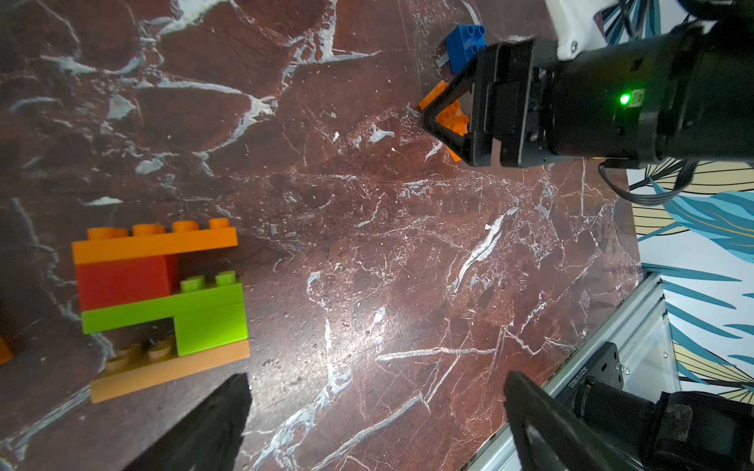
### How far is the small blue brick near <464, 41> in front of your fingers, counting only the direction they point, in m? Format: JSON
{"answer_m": 0.238}

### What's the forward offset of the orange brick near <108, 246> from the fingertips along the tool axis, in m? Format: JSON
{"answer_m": 0.046}

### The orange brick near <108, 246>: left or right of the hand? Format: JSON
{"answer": "left"}

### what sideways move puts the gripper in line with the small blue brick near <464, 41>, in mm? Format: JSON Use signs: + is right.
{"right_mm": 85}

